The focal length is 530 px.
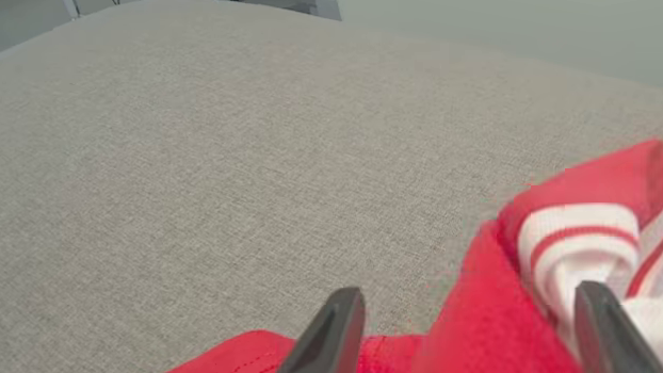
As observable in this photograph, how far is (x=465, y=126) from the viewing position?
0.283 meters

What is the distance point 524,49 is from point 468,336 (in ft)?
2.066

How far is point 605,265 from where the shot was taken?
4.51 inches

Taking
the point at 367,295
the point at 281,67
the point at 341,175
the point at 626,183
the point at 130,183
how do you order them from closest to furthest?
the point at 626,183 → the point at 367,295 → the point at 341,175 → the point at 130,183 → the point at 281,67

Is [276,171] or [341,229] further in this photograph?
[276,171]

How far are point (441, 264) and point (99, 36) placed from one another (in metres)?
0.414

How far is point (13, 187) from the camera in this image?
32.9 cm

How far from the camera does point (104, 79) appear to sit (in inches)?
16.64

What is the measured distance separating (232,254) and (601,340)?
185 millimetres

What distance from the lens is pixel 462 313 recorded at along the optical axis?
0.126 m

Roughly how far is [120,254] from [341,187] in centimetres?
10.2

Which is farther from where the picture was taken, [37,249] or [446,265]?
[37,249]

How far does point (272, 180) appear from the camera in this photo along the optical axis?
278 millimetres

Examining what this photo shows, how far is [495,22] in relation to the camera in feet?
2.258

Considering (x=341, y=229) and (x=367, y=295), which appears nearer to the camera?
(x=367, y=295)

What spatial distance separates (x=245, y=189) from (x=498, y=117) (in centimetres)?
13.8

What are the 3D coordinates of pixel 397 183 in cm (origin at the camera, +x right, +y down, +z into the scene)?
(3.1, -0.1, 25.4)

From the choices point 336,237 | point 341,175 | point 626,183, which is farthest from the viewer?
point 341,175

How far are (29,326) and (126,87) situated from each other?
0.663ft

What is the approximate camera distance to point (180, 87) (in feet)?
1.268

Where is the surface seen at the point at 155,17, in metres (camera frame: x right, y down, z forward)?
(-0.152, -0.148, 0.541)

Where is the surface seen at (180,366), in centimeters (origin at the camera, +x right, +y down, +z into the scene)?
(-5.0, 6.1, 18.6)

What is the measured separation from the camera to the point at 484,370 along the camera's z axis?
0.362ft
